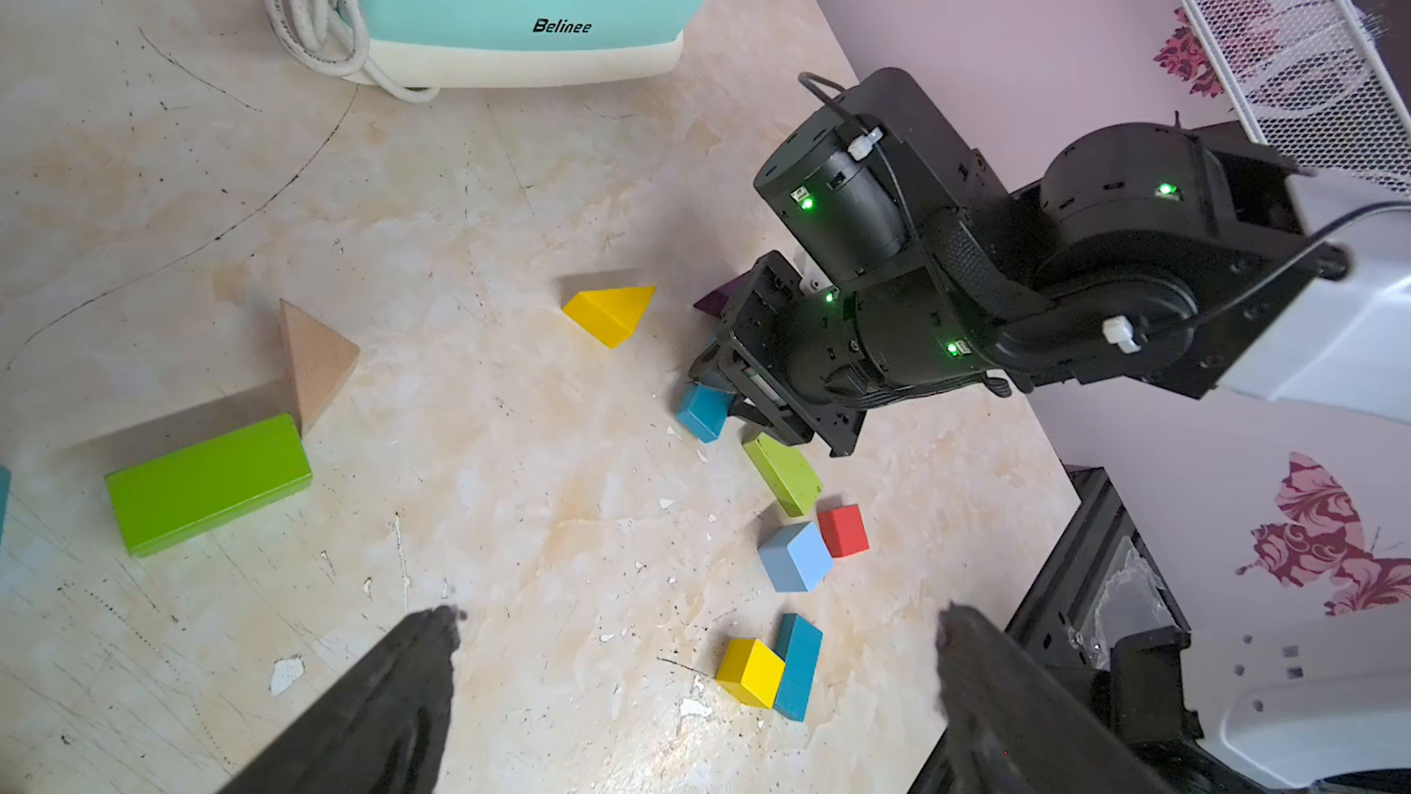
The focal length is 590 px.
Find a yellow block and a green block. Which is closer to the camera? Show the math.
Yellow block: at (611, 308), depth ≈ 36.4 cm
Green block: at (236, 473), depth ≈ 23.5 cm
Comparison: 23.5 < 36.4
Closer: green block
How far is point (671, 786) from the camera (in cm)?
31.1
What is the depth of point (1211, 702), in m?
0.332
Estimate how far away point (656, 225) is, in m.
0.447
